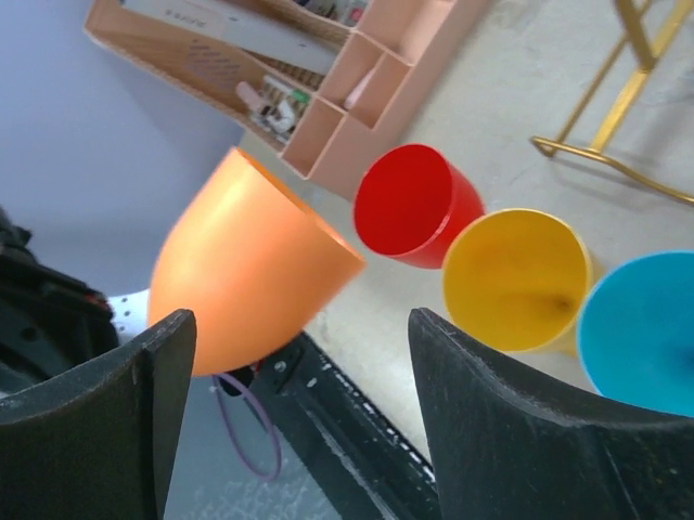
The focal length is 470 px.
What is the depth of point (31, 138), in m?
0.65
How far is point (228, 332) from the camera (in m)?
0.20
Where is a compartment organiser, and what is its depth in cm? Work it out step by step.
Location: (312, 135)
Opposite edges: (293, 168), (330, 104)
Size in pixels = sqrt((330 - 293)^2 + (168 - 104)^2) = 74 px
True size: about 8.5 cm
Depth = focal length * true size / size in pixels = 470 * 8.5 / 74 = 54.0 cm
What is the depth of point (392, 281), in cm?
51.9
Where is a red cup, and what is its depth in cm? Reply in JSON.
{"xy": [418, 203], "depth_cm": 38.2}
